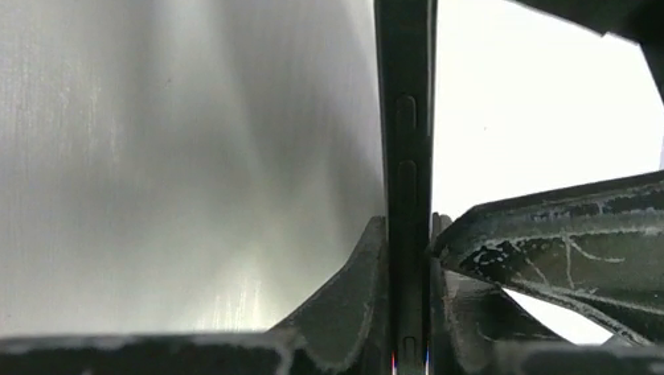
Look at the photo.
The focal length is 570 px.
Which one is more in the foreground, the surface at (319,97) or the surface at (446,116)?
surface at (319,97)
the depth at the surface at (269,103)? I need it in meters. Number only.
0.149
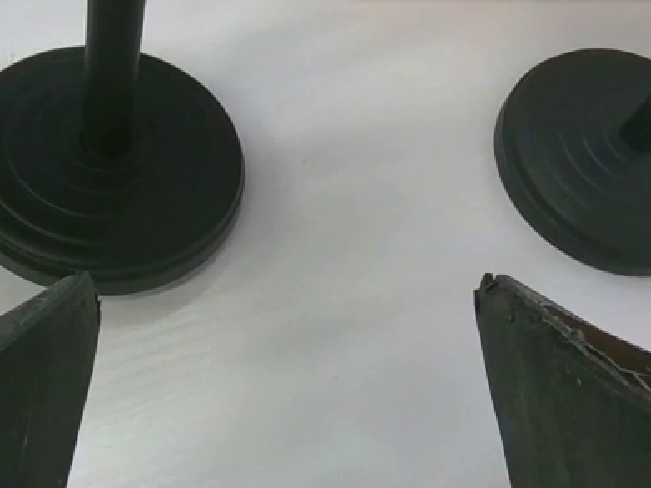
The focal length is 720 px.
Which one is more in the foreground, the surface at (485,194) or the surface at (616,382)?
surface at (616,382)
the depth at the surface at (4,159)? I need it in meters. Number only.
0.259
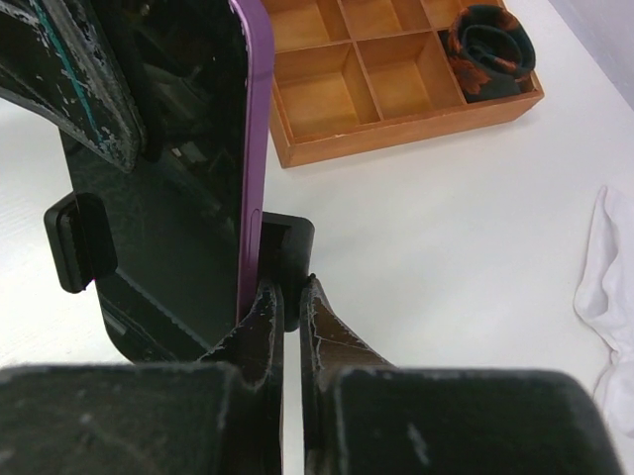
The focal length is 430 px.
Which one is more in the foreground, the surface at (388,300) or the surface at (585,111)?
surface at (388,300)
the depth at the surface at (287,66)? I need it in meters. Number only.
0.393
